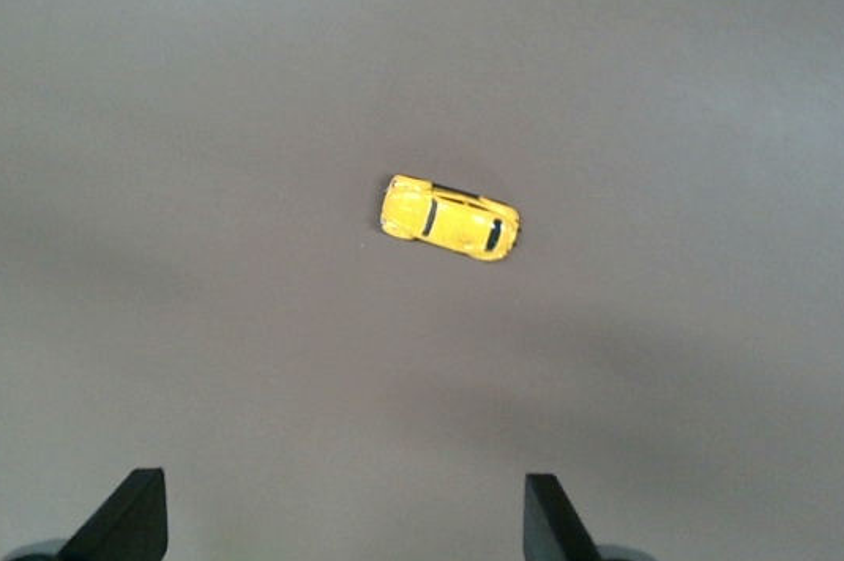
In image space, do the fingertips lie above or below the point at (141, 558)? The fingertips appear above the point at (141, 558) in the 2D image.
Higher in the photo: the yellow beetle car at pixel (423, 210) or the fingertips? The yellow beetle car at pixel (423, 210) is higher in the photo.
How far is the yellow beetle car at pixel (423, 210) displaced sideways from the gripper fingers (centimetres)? About 3.8 centimetres right.
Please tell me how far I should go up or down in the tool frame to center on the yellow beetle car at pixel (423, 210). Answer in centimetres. It's 6.5 centimetres up.
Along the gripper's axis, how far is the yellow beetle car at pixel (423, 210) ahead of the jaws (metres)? 0.298 metres or so.
